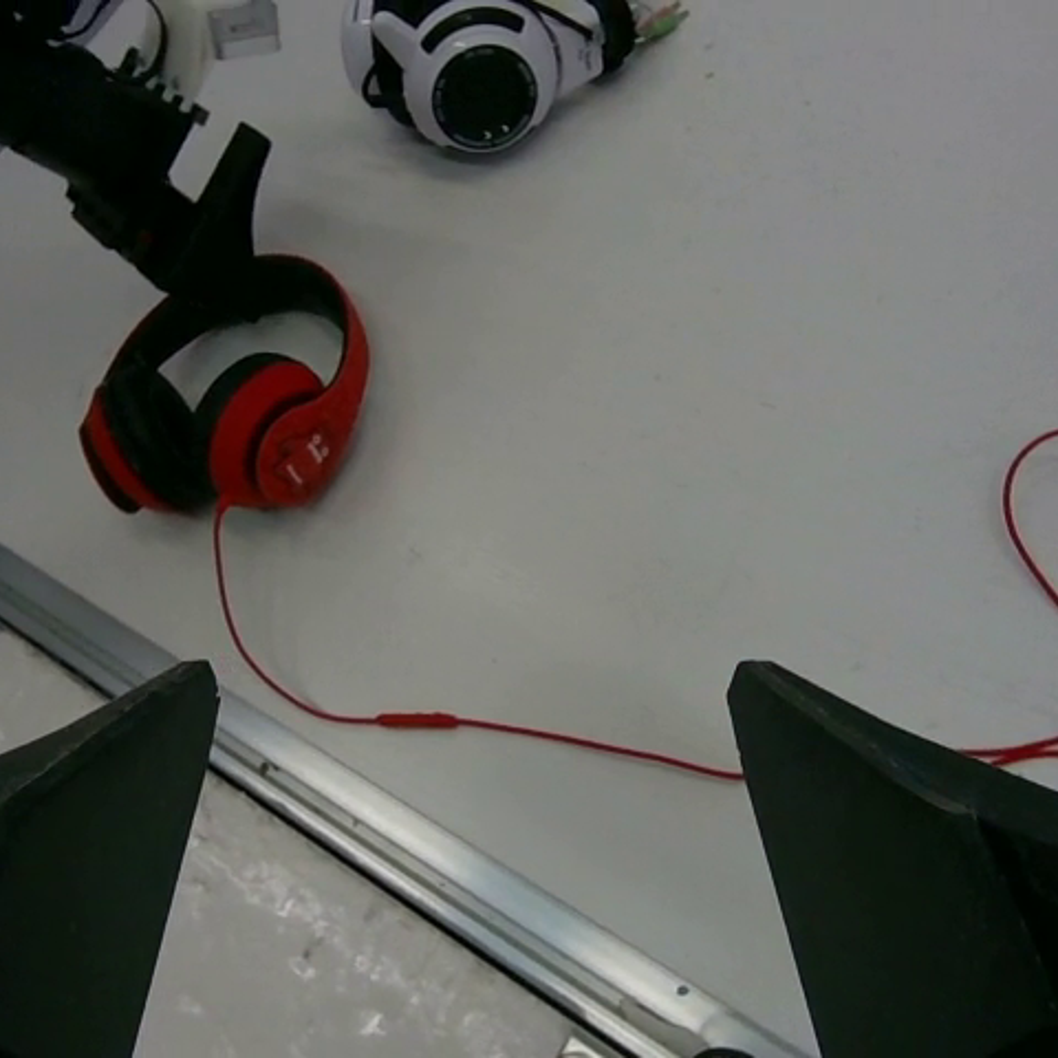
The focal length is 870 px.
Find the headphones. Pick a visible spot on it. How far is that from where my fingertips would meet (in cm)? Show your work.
Where the fingertips would meet: at (471, 671), depth ≈ 14.9 cm
Headphones: at (263, 441), depth ≈ 45.2 cm
Ahead = object depth - fingertip depth = 45.2 - 14.9 = 30.3 cm
Right of the fingertips ≈ -11.2 cm
Down from the fingertips ≈ -7.2 cm
Straight-line distance = √(ahead² + right² + down²) = √(30.3² + (-11.2)² + (-7.2)²) = 33.1 cm
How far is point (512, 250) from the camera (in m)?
0.547
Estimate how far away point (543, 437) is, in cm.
48.8
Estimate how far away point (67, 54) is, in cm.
40.4
